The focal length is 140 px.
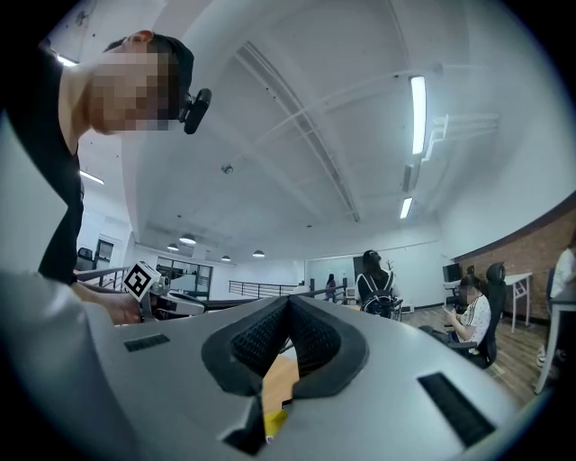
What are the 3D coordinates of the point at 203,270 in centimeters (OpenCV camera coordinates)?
(-392.5, 182.9, 555.2)

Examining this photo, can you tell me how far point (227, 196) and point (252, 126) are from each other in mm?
2304

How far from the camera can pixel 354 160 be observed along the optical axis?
2.522 metres

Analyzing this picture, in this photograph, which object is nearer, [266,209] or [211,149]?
[211,149]

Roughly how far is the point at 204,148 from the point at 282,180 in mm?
1875

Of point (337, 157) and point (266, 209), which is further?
point (266, 209)

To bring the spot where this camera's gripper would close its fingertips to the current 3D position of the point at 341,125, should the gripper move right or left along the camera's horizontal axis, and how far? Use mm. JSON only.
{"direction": "right", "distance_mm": 868}

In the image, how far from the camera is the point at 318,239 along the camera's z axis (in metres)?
5.434

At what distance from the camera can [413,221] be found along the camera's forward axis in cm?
389.1

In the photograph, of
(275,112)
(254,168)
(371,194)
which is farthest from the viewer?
(371,194)

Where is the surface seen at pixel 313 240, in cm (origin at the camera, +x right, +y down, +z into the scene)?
(98.6, 40.9, 546.5)

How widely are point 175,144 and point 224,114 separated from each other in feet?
4.443

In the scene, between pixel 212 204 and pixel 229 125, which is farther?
pixel 212 204

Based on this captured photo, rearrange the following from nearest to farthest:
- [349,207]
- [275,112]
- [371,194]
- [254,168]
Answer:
[275,112], [254,168], [371,194], [349,207]

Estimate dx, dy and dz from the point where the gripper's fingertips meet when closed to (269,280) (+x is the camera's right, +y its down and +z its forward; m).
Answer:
(-0.794, 1.961, 5.209)

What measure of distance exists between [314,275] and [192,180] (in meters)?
5.303

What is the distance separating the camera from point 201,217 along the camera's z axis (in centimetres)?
466.2

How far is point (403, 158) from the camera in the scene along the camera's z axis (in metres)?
2.169

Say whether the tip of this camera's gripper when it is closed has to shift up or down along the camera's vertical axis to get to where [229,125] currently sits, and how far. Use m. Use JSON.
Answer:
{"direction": "up", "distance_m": 1.887}

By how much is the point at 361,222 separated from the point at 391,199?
1.577m

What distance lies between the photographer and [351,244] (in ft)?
16.188

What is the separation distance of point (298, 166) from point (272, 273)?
163.88 inches

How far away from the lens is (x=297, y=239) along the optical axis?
5.663m

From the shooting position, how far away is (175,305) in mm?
214

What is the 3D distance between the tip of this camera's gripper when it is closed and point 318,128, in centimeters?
247.3

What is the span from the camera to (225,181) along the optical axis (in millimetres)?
3219

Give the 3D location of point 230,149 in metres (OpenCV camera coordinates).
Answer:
(-1.166, -1.633, 2.365)
